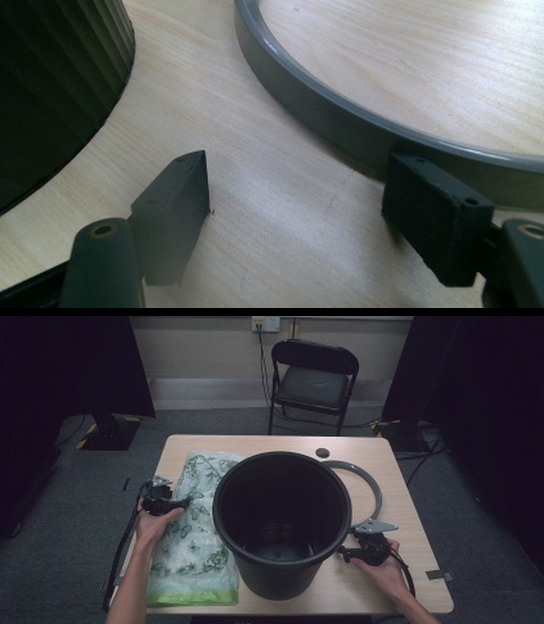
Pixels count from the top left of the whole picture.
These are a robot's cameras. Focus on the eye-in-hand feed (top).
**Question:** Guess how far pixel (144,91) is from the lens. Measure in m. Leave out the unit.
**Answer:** 0.139

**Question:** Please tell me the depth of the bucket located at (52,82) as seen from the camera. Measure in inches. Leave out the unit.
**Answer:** 4.0

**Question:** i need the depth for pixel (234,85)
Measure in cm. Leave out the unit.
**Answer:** 14.0

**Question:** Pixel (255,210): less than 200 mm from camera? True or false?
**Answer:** True

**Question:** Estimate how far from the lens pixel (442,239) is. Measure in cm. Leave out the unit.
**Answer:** 6.6

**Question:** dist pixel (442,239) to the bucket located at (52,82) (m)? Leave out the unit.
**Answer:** 0.135

